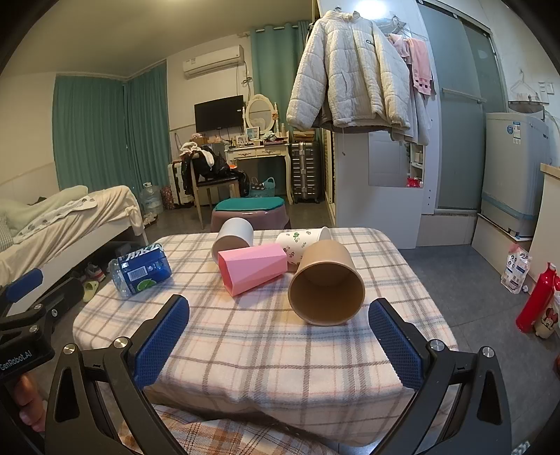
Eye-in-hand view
(1) Find the brown paper cup. Give the pixel, then the depth in inches.
Solution: (327, 284), 12 inches
(2) What's the camera's distance to the pink faceted cup? Round it.
Solution: The pink faceted cup sits about 12 inches away.
(3) Give the pixel coordinates of the plaid table.
Solution: (273, 350)
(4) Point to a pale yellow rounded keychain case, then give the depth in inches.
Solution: This image doesn't seem to have a pale yellow rounded keychain case in it.
